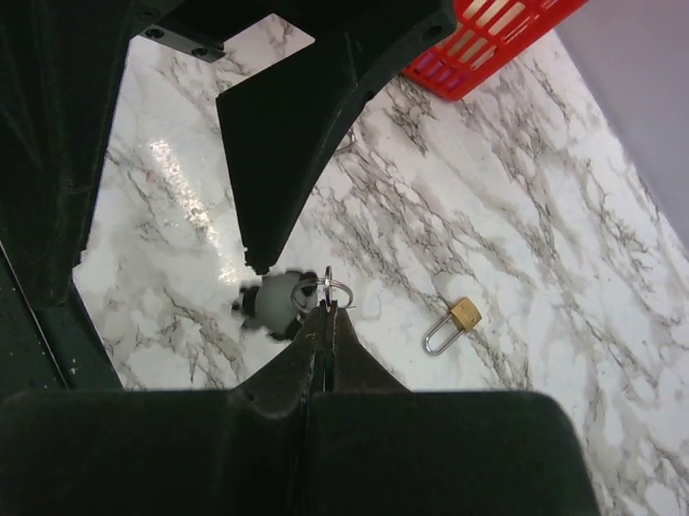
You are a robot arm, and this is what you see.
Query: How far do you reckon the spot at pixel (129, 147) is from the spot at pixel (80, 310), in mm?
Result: Somewhere around 152mm.
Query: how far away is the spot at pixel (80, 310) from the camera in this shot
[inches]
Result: Roughly 13.5in from the viewpoint.
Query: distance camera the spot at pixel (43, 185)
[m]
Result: Around 0.088m.
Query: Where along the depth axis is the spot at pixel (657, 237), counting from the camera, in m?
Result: The depth is 0.590m.
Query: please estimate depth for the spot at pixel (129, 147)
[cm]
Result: 38.7cm.
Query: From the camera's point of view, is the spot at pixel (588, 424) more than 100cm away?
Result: no
